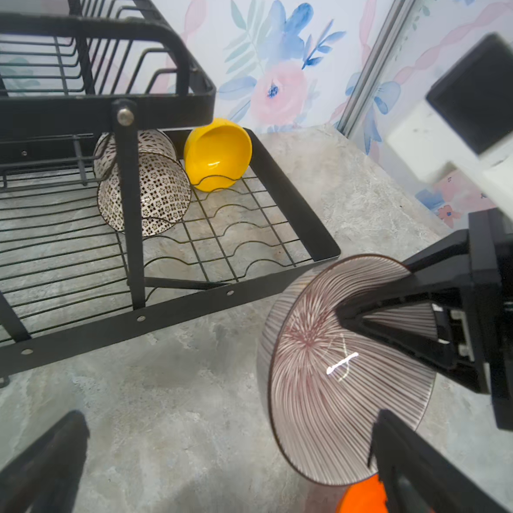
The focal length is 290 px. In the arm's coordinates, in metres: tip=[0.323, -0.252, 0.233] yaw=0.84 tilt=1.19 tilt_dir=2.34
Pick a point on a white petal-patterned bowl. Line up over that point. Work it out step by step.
White petal-patterned bowl: pixel (331, 375)
Going straight down, the gripper lands at: (184, 494)
Error right in the image ~ 0.086 m
Error up in the image ~ 0.051 m
Image right, in the arm's axes = (cos(yaw), sin(yaw)) = (cos(0.84), sin(0.84)) = (0.667, 0.745)
Image up, in the arm's axes = (-sin(yaw), cos(yaw)) = (-0.745, 0.667)
Move = error right * image right + error up * image up = 0.086 * (0.667, 0.745) + 0.051 * (-0.745, 0.667) = (0.019, 0.098) m
Target = tip + move = (0.323, -0.252) + (0.019, 0.098) = (0.342, -0.154) m
Length of the move = sqrt(0.019**2 + 0.098**2) = 0.100 m
Already lined up (within 0.02 m)? 0.100 >= 0.02, so no
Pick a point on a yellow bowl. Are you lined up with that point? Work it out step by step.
Yellow bowl: pixel (217, 147)
Going straight down, the gripper lands at: (184, 494)
Error right in the image ~ 0.010 m
Error up in the image ~ 0.410 m
Image right, in the arm's axes = (cos(yaw), sin(yaw)) = (cos(0.84), sin(0.84)) = (0.667, 0.745)
Image up, in the arm's axes = (-sin(yaw), cos(yaw)) = (-0.745, 0.667)
Move = error right * image right + error up * image up = 0.010 * (0.667, 0.745) + 0.410 * (-0.745, 0.667) = (-0.299, 0.281) m
Target = tip + move = (0.323, -0.252) + (-0.299, 0.281) = (0.024, 0.029) m
Length of the move = sqrt((-0.299)**2 + 0.281**2) = 0.410 m
Lined up (within 0.02 m)? 0.410 >= 0.02, so no
